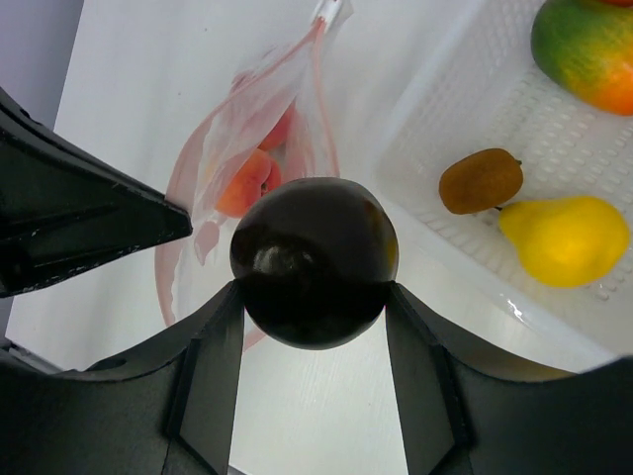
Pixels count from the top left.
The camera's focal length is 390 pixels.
Can you tell me which is farther away, the spot at (53,173) or the translucent white tray at (435,119)? Answer in a sentence.
=> I'd go with the translucent white tray at (435,119).
The green-orange mango at (588,49) to the translucent white tray at (435,119), how far? No need to be exact. Tell me briefly.
=> ~0.12 metres
how far is the brown kiwi at (481,180) from the dark brown round fruit at (315,258) in real life
No need to be exact. Answer in a sentence.
=> It comes to 0.25 metres.
What's the camera depth reading for the yellow pear at (564,240)? No need to be exact. Answer in a sentence.
=> I'd estimate 0.28 metres.
What's the camera's distance to the brown kiwi at (481,180)? No need to be exact. Tell me briefly.
=> Somewhere near 0.32 metres.
Straight-line distance, the yellow pear at (564,240) to the spot at (53,173)? No need to be exact. Tell me briefly.
=> Just about 0.31 metres.
Give the 3D distance separating the spot at (111,377) and the spot at (61,357). No need to be exact. Tell me briefly.
=> Around 0.64 metres, point to point.
Tell me: the green-orange mango at (588,49) or the dark brown round fruit at (315,258), which is nearer the camera? Answer in a sentence.
=> The dark brown round fruit is nearer the lens.
